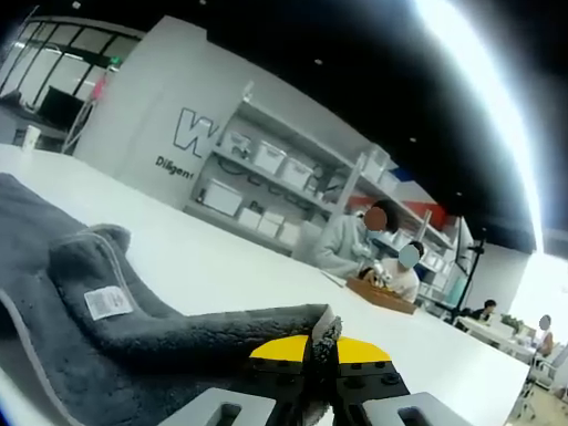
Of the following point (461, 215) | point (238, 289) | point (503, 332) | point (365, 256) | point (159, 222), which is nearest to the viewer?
point (238, 289)

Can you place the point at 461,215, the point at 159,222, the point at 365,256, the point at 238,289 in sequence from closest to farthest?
the point at 238,289, the point at 159,222, the point at 365,256, the point at 461,215

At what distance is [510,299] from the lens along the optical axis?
3017mm

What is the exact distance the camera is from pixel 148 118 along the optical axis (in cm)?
224.7

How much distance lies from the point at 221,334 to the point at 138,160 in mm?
2835

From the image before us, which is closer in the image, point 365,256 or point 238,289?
point 238,289

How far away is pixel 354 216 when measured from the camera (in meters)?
1.463

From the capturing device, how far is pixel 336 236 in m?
1.381

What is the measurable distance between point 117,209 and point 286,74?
2785 millimetres

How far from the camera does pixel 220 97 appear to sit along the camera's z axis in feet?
8.299

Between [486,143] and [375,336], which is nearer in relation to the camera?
[375,336]

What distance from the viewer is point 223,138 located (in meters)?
2.171

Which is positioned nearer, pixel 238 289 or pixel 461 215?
pixel 238 289

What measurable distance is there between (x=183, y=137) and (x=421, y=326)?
2.791 metres

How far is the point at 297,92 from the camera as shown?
2.813 m

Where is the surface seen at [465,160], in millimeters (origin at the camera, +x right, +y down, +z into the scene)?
(2555, -814, 2560)

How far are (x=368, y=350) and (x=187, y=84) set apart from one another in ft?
9.948

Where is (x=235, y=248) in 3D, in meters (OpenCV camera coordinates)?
(-0.183, 0.130, 0.858)

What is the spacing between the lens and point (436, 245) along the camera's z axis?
3.736 metres

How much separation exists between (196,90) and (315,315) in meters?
2.973

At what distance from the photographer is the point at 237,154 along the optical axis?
221.0 cm

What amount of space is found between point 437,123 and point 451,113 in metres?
0.269

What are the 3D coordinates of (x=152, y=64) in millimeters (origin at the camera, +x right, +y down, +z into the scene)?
(-1659, -1805, 2083)
